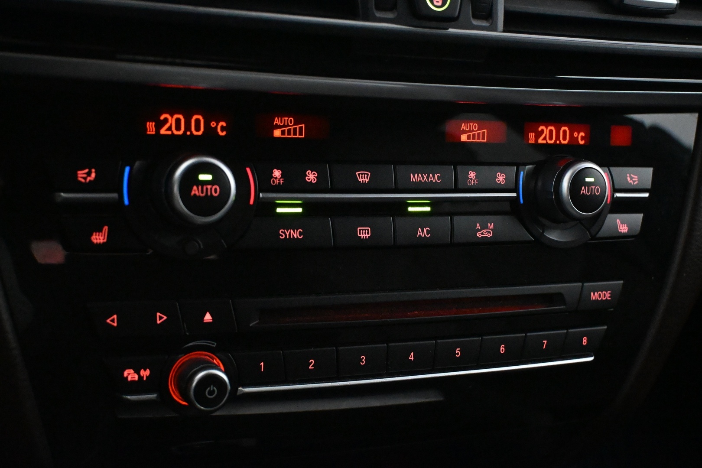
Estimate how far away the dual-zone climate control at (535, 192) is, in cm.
36.2
